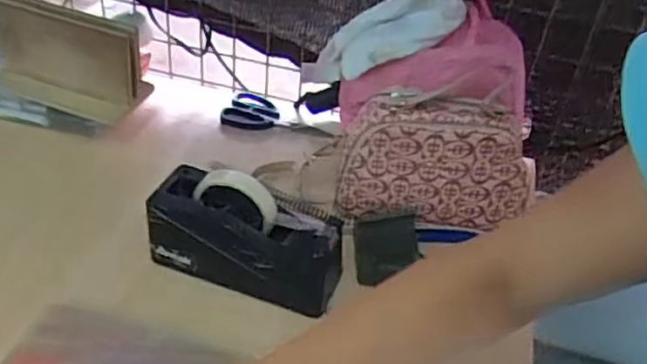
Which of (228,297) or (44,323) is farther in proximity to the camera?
(228,297)

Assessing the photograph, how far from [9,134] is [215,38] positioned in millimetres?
354

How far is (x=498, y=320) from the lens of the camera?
16.41 inches

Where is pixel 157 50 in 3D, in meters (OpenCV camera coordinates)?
(-0.282, -0.222, 1.085)

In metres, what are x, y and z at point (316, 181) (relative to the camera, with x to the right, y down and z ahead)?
(-0.009, -0.001, 0.838)

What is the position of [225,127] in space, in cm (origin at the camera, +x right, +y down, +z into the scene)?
(-15.0, -8.3, 98.0)

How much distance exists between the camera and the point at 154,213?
67.9cm

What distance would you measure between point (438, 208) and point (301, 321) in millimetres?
232

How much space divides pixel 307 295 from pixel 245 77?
52.0cm

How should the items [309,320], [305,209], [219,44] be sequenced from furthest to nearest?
1. [219,44]
2. [305,209]
3. [309,320]

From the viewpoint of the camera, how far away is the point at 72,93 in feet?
2.851

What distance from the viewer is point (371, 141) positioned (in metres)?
0.737

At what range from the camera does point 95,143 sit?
90.0cm

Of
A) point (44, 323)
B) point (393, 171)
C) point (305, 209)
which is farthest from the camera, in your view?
point (305, 209)

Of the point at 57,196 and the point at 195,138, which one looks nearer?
the point at 57,196

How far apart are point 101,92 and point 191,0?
244 mm

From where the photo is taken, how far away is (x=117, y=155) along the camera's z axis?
909mm

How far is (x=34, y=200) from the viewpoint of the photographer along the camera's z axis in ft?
2.763

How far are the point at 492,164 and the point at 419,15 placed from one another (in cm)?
23.9

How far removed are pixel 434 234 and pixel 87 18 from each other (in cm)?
51.1

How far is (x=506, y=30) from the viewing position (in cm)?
92.2

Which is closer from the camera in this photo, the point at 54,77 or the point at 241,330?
the point at 241,330

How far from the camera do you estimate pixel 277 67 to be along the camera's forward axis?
1087mm
